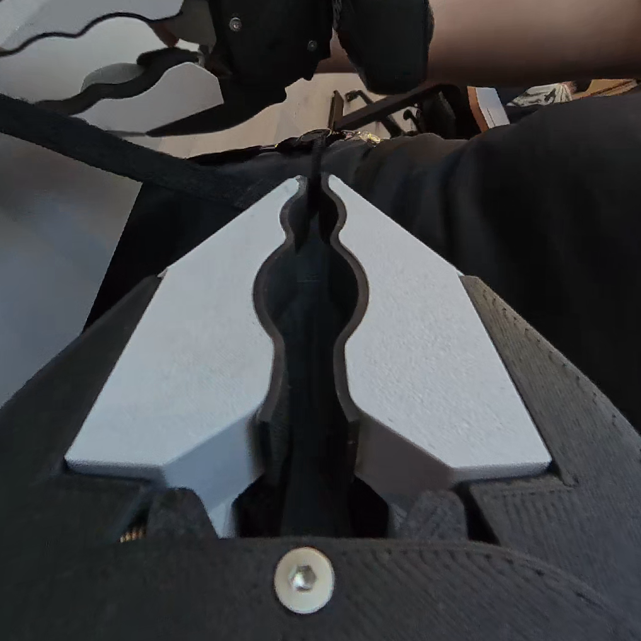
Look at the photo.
**Question:** Ranking pixel (571,403) and pixel (639,258) by distance from the camera, which comes out farther? Format: JSON
**Answer:** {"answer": "pixel (639,258)"}

**Question:** Work out whether pixel (539,341) or pixel (123,606) is the more distant one. Format: JSON
**Answer:** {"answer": "pixel (539,341)"}

**Question:** Which is further off, pixel (62,306) or pixel (69,352)? Format: JSON
**Answer:** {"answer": "pixel (62,306)"}

**Question:** How far would I have to move to get from pixel (314,432) to pixel (69,352) in a straight line, in millimeters? Format: JSON
**Answer:** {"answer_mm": 185}

**Question:** Report the depth value at pixel (314,432). Answer in millimeters. Format: JSON
**Answer:** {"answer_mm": 258}

